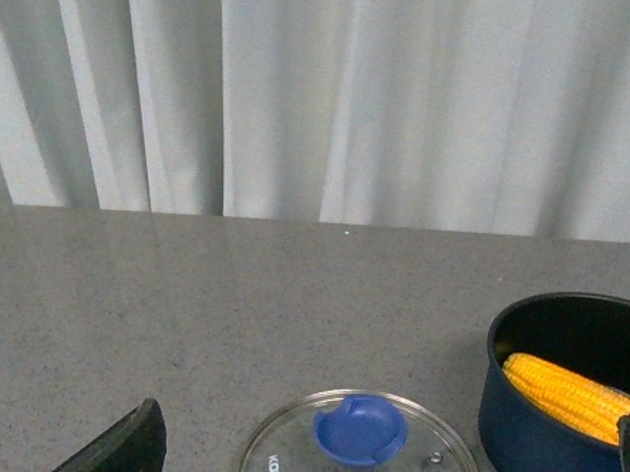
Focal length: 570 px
the corn at (580, 403) sideways distance from gripper (inches) = right 6.0
the corn at (580, 403) forward separation from the jaw tips along the gripper's pointing direction (inches) = 8.2
the pot at (625, 344) lateral side vs the fingertips = right
viewer distance to the pot at (625, 344) (inches) = 17.5
